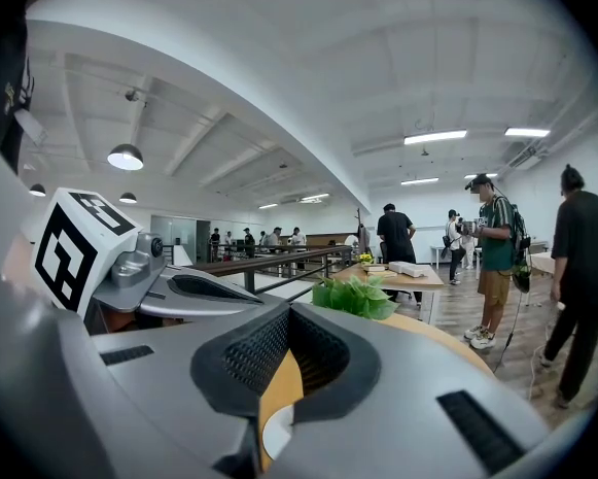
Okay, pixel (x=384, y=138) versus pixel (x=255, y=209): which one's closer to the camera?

Pixel (x=384, y=138)

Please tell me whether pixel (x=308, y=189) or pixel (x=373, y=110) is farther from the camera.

Pixel (x=308, y=189)

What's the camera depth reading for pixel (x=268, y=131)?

Roughly 1.3 m

